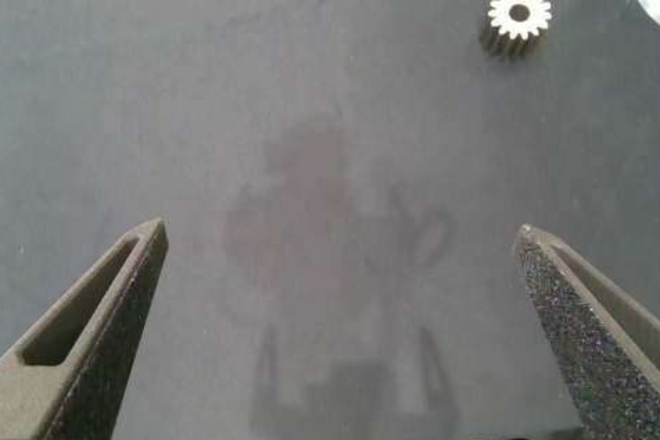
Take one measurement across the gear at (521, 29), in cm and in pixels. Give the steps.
Actual size ≈ 4.3 cm
Edge pixels: (483, 29), (546, 29)
Size in pixels = 546 - 483 = 63 px
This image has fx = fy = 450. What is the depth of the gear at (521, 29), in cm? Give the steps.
Distance = focal length * actual size / size in pixels = 450 * 4.3 / 63 = 30.7 cm
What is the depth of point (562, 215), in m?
0.315
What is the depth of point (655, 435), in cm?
7.4
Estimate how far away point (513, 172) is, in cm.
32.4
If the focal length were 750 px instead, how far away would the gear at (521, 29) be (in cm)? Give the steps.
Distance = focal length * actual size / size in pixels = 750 * 4.3 / 63 = 51.2 cm
